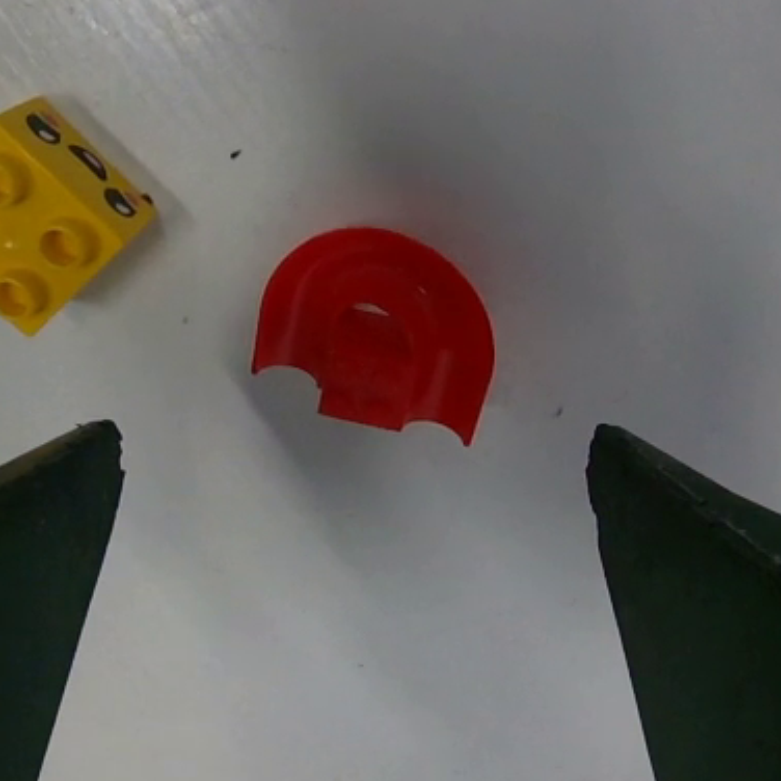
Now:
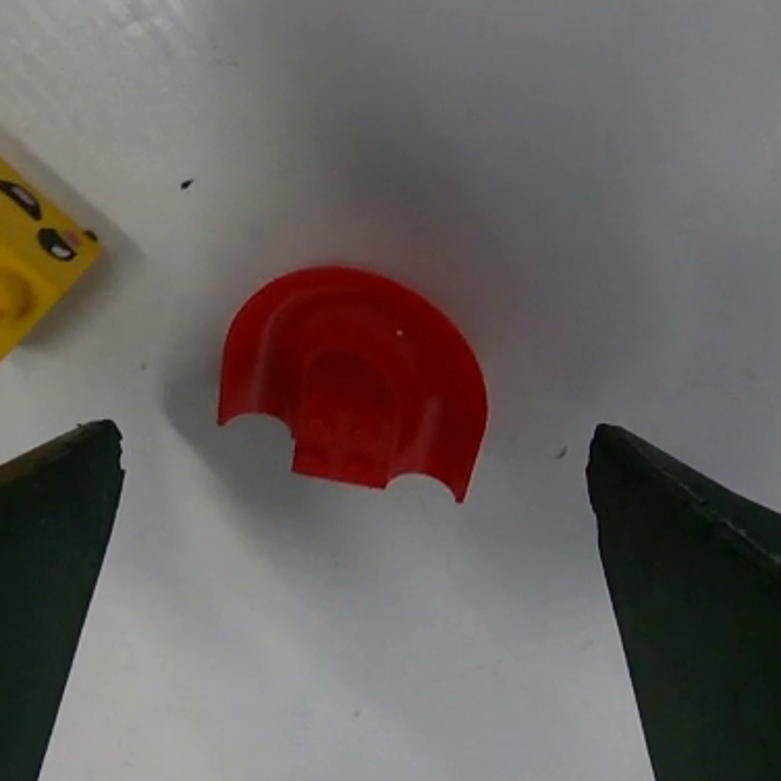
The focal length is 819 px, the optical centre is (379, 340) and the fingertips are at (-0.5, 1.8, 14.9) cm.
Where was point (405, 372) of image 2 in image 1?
[423, 325]
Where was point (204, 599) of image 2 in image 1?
[229, 545]
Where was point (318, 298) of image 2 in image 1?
[348, 256]
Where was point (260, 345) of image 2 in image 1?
[293, 301]
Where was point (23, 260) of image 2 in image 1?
[93, 213]
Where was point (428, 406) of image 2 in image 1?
[442, 357]
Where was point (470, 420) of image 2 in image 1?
[478, 371]
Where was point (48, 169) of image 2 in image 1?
[114, 138]
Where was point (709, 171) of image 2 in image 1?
[690, 156]
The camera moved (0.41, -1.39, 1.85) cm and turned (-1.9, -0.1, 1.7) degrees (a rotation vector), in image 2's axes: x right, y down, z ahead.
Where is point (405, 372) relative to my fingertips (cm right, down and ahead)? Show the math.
Same point in image 1: (423, 325)
Lens distortion: small
Corrected for the turn = (423, 325) rotated by (1.9, 0.1, -1.7) degrees = (424, 296)
Disparity in y = 296 - 372 = -76 px
Pixels from centre = 296 - 340 = -44 px
Depth = (focal length × move down - pixels from centre × move ahead) / disparity = (819 × (-1.39) - (-44) × 1.85) / (-76) = (-1138.41 - (-81.4)) / (-76) = -1057.01 / (-76) = 13.9 cm
Right of the camera = (x - centre x) × depth / focal length = (405 - 379) × 13.9 / 819 = 0.4 cm
Down from the camera = (y - centre y) × depth / focal length = (372 - 340) × 13.9 / 819 = 0.5 cm
From the fingertips = (right, down, depth) - fingertips = (0.4, 0.5, 13.9) - (-0.5, 1.8, 14.9) = (0.9, -1.3, -1.0) cm
Between the fingers? maybe
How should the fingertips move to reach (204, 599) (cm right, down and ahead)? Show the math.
Same point in image 1: (229, 545)
Lens distortion: small
Corrected for the turn = (229, 545) rotated by (1.9, 0.1, -1.7) degrees = (237, 521)
Disparity in y = 521 - 599 = -78 px
Pixels from centre = 521 - 340 = 181 px
Depth = (focal length × move down - pixels from centre × move ahead) / disparity = (819 × (-1.39) - 181 × 1.85) / (-78) = (-1138.41 - 334.85) / (-78) = -1473.26 / (-78) = 18.9 cm
Right of the camera = (x - centre x) × depth / focal length = (204 - 379) × 18.9 / 819 = -4.0 cm
Down from the camera = (y - centre y) × depth / focal length = (599 - 340) × 18.9 / 819 = 6.0 cm
From the fingertips = (right, down, depth) - fingertips = (-4.0, 6.0, 18.9) - (-0.5, 1.8, 14.9) = (-3.5, 4.2, 4.0) cm
Between the fingers? no
